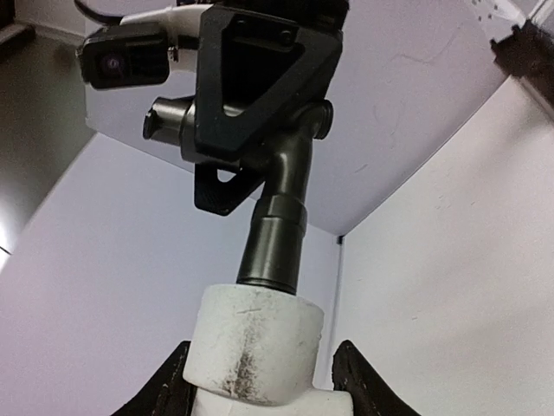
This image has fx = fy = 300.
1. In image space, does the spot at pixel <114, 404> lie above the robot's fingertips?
No
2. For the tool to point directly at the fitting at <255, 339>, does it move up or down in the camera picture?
Up
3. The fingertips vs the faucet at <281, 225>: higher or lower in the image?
Lower
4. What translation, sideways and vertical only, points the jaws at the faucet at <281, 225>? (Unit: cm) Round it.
0 cm right, then 4 cm up
